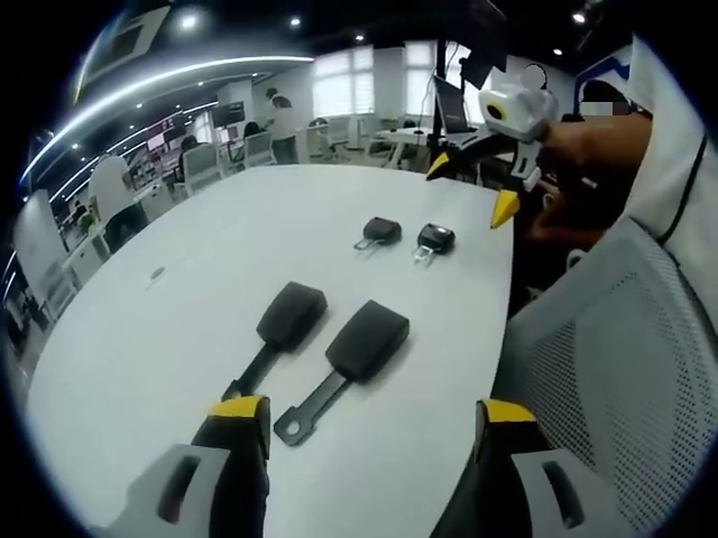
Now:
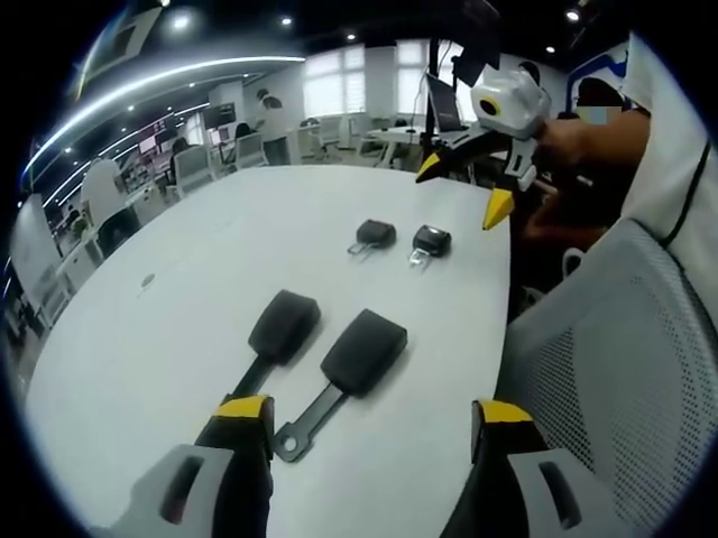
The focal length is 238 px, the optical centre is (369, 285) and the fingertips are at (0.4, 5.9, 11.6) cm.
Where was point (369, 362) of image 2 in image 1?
[372, 350]
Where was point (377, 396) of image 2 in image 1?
[380, 383]
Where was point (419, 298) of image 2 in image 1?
[422, 293]
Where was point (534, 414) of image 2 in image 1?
[535, 408]
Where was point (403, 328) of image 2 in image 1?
[405, 319]
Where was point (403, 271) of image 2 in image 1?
[407, 267]
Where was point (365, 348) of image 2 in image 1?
[368, 337]
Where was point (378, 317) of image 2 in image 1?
[382, 308]
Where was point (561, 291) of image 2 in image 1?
[559, 288]
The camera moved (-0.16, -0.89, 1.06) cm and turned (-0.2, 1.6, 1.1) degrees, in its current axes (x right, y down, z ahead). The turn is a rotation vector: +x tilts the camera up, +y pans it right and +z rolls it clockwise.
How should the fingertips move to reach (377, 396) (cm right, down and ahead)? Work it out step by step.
Same point in image 1: (380, 383)
Lens distortion: too large to triangulate
Depth ≈ 19.9 cm
Right of the camera ≈ 0.7 cm
Down from the camera ≈ 10.1 cm
From the fingertips = (right, down, depth) − fingertips = (0.7, 10.1, 19.9) − (0.4, 5.9, 11.6) = (0.3, 4.2, 8.3) cm
Between the fingers? no
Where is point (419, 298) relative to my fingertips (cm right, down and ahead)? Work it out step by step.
Same point in image 1: (422, 293)
Lens distortion: small
Corrected for the turn = (422, 293) rotated by (0.2, -1.6, -1.1) degrees = (415, 291)
Shift in y = 291 − 298 = -7 px, too small to triangulate
Depth ≈ 28.7 cm
Right of the camera ≈ 6.1 cm
Down from the camera ≈ 1.7 cm
From the fingertips = (right, down, depth) − fingertips = (6.1, 1.7, 28.7) − (0.4, 5.9, 11.6) = (5.7, -4.2, 17.1) cm
Between the fingers? no
